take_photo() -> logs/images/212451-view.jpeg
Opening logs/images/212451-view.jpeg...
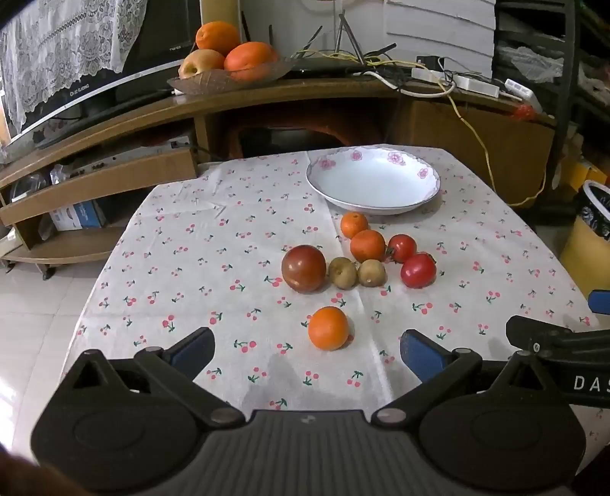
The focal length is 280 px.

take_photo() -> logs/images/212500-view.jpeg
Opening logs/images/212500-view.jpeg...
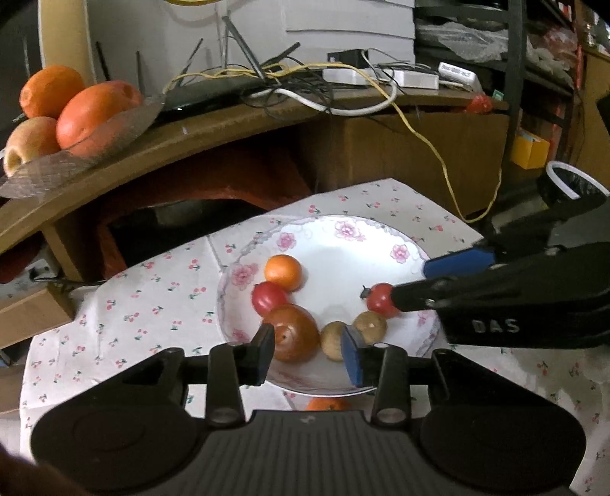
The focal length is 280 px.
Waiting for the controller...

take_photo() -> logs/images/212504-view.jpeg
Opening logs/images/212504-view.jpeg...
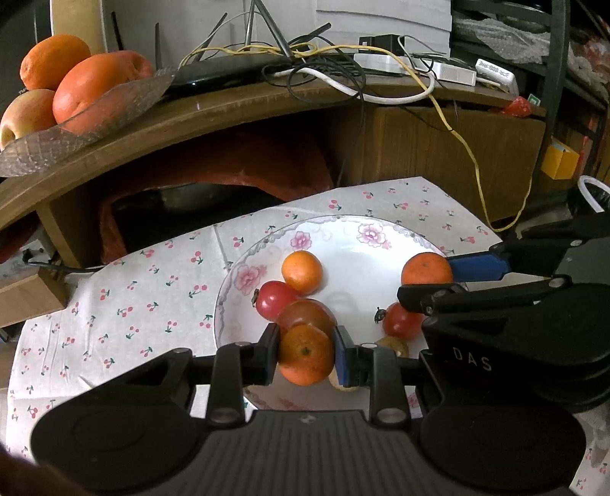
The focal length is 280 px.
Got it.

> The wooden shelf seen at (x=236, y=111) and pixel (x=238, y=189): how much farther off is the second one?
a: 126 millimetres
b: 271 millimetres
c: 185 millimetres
a
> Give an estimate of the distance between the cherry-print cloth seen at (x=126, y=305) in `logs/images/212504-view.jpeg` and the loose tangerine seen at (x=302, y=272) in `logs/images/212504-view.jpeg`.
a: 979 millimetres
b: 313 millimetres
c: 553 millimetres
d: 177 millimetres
d
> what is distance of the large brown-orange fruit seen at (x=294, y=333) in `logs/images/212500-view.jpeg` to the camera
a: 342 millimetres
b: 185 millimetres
b
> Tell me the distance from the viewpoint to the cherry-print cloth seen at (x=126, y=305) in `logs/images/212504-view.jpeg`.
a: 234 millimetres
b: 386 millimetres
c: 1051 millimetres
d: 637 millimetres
a
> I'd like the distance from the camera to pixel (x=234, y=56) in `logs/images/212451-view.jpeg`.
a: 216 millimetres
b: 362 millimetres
b
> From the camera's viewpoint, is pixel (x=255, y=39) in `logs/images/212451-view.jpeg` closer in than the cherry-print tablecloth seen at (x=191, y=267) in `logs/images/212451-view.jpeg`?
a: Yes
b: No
b
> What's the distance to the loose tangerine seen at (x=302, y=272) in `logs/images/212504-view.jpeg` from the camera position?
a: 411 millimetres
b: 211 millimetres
b
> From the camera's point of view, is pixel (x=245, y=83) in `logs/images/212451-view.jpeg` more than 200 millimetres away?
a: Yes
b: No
a
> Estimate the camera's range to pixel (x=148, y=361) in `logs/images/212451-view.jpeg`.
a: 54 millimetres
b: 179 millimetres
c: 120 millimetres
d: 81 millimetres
d
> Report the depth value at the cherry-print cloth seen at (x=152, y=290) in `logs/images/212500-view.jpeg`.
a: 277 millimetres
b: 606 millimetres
a
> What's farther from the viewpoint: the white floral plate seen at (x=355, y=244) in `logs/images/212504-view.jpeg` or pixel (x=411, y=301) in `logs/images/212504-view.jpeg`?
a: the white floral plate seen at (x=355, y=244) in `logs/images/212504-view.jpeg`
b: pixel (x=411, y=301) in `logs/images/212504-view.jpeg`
a
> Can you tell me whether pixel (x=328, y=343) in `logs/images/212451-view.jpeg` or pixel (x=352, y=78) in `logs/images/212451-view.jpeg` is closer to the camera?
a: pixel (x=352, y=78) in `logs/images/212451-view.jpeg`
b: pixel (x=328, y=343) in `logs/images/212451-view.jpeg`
b
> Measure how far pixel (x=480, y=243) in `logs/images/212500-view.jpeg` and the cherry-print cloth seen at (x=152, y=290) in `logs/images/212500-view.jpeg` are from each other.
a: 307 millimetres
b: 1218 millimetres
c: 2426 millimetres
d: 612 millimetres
a
